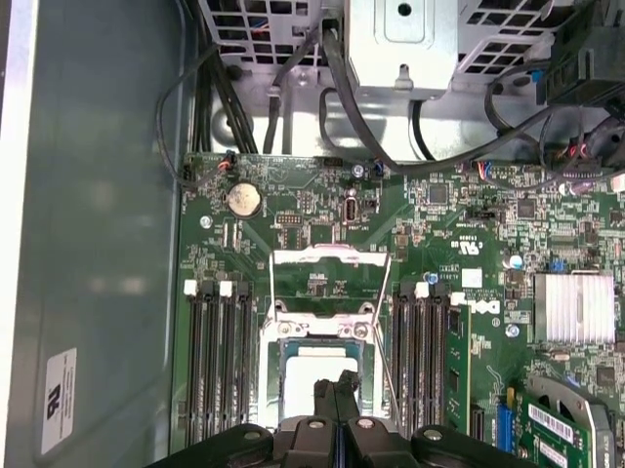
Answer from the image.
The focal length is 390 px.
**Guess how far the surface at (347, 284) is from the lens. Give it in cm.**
24

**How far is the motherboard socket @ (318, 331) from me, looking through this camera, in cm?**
24

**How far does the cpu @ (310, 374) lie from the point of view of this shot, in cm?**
23

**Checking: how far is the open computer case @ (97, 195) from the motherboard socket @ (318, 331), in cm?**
14

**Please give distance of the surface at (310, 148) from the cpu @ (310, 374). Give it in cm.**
15

